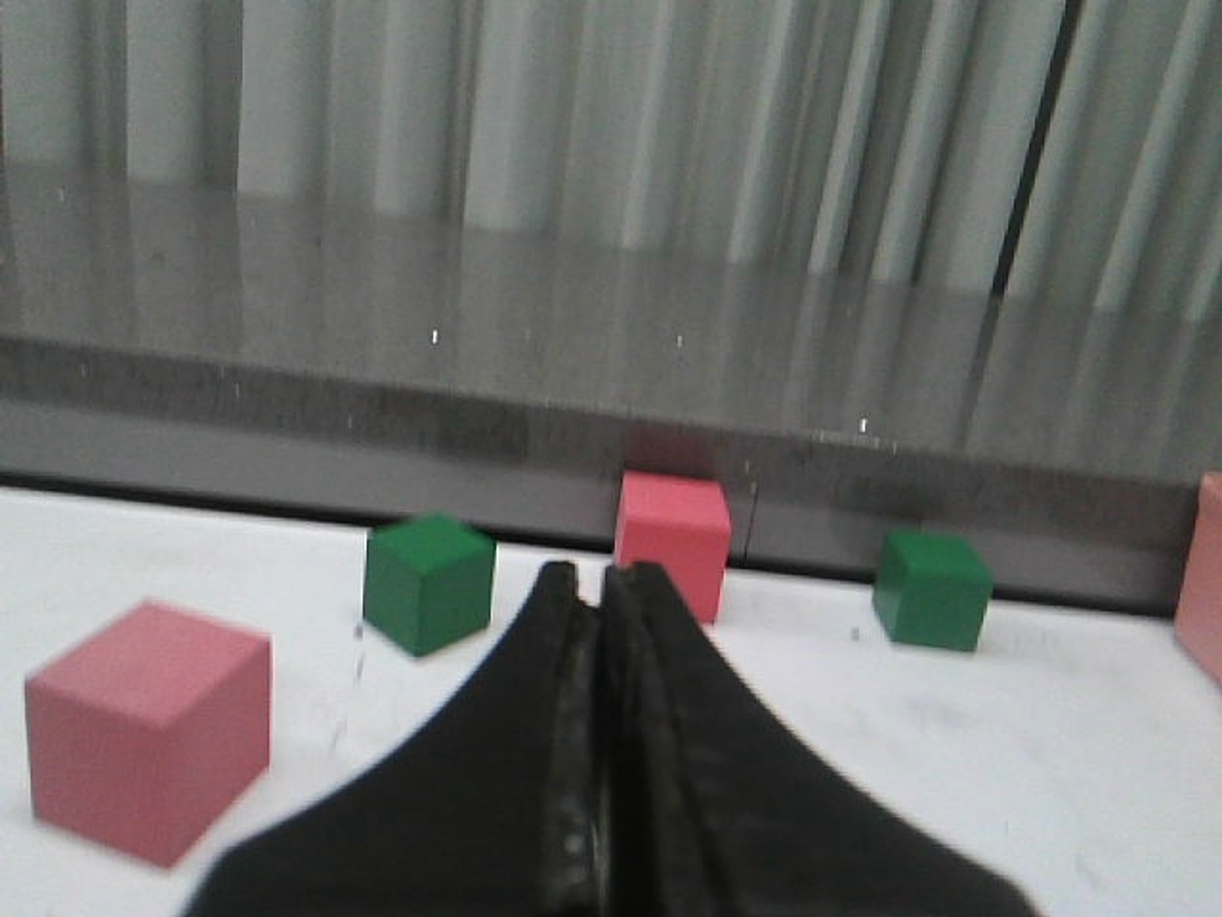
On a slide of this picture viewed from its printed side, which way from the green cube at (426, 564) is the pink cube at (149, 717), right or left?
left
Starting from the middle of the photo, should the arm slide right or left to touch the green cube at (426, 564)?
left
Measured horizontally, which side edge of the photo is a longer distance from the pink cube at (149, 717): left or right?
right
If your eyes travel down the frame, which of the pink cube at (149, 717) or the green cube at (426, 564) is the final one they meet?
the pink cube
